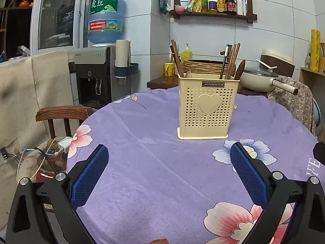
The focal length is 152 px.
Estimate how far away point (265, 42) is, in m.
1.07
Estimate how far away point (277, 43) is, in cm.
103.7
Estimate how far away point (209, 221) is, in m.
0.16
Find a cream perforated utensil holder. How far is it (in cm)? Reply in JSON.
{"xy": [207, 107], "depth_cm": 34.4}
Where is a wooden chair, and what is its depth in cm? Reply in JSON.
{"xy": [63, 114], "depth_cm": 49.1}
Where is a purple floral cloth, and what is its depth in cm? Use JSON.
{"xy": [150, 157], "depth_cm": 30.3}
